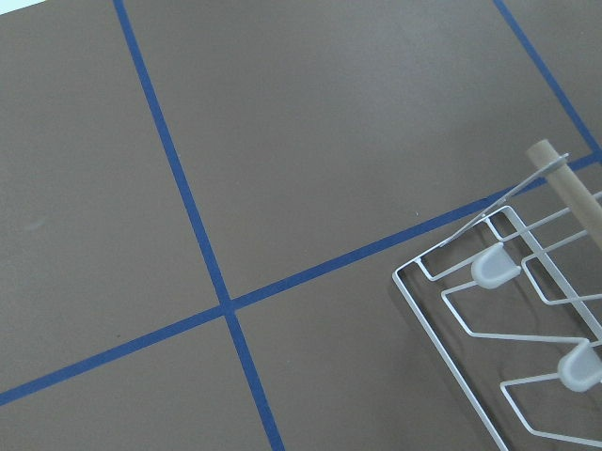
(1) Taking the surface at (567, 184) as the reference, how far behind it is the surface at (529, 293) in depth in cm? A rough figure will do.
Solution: roughly 15 cm
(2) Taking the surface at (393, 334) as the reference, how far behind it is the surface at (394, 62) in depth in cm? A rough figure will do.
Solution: roughly 8 cm
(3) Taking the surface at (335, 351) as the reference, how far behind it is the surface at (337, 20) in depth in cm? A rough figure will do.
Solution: roughly 10 cm
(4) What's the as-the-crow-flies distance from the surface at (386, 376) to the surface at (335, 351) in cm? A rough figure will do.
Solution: roughly 5 cm
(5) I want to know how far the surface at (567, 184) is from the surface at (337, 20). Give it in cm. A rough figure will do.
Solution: roughly 34 cm
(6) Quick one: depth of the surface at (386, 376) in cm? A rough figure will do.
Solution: roughly 38 cm
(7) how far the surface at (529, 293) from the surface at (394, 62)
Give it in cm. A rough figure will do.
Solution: roughly 27 cm
